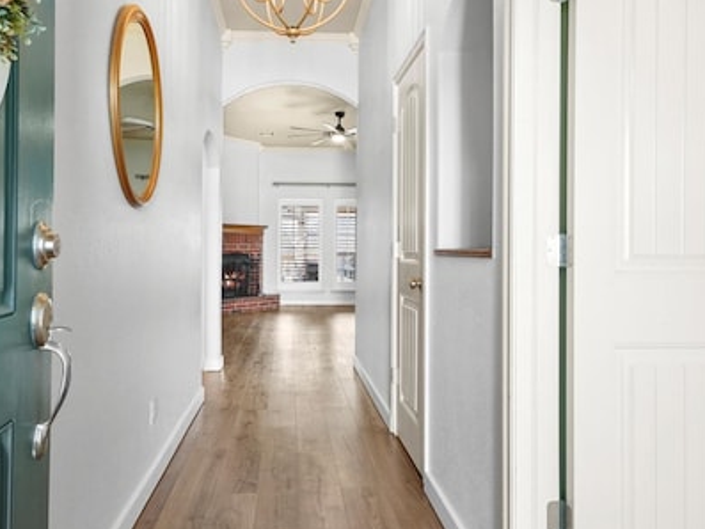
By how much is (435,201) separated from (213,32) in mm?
2846

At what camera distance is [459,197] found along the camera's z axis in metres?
2.69

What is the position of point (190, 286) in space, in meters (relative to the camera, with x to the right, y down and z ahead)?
(-1.02, 0.14, 3.60)

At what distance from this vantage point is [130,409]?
7.39 feet

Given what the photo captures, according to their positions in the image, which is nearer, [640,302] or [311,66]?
[640,302]

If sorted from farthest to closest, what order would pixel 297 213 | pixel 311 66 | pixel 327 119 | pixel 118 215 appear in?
pixel 297 213, pixel 327 119, pixel 311 66, pixel 118 215

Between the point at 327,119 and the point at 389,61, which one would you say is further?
the point at 327,119

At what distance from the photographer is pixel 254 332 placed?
24.4ft

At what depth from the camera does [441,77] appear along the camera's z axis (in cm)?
260

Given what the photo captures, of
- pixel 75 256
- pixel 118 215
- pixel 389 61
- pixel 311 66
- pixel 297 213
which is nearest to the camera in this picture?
pixel 75 256

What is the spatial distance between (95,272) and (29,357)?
0.88 m

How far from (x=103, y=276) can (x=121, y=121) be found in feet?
1.95

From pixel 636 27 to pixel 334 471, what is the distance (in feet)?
7.56

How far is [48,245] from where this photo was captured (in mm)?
972

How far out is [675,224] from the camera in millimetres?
1753

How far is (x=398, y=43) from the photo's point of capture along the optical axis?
3434 mm

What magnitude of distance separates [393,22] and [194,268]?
2.01 m

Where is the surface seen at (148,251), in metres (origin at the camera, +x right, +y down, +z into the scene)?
(-0.90, -0.06, 2.48)

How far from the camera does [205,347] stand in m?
5.00

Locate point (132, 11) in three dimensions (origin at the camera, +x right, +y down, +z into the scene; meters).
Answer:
(-0.84, -0.96, 2.11)

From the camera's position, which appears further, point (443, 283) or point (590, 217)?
point (443, 283)

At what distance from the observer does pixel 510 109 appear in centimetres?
168

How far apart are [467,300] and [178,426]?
1.93 metres
